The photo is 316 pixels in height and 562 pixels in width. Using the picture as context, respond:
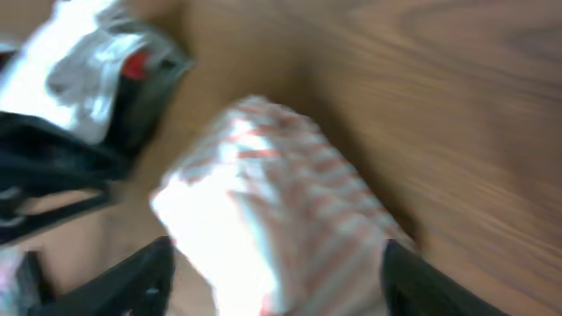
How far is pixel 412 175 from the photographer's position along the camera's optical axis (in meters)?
0.268

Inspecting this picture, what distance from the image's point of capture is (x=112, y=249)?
0.453 meters

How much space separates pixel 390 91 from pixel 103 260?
0.494 m

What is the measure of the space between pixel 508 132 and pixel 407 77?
4.08 inches

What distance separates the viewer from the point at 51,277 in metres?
0.519

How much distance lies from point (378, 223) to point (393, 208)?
23 mm

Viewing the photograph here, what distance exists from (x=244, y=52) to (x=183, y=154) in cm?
18.0

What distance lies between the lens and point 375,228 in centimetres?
25.7

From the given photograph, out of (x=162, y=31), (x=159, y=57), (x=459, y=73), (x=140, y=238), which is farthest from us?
(x=162, y=31)

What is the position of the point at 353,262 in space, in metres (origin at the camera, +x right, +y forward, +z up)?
(0.065, 0.248, -0.092)

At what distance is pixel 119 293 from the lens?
0.208 ft

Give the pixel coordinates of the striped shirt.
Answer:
(262,183)

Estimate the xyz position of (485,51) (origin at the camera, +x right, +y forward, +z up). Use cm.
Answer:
(19.5, 26.6, 9.9)

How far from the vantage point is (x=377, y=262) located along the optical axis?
0.819 ft

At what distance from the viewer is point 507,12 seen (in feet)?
0.869

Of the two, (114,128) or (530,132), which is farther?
(114,128)

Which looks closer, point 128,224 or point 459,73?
point 459,73

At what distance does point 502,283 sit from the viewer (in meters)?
0.215
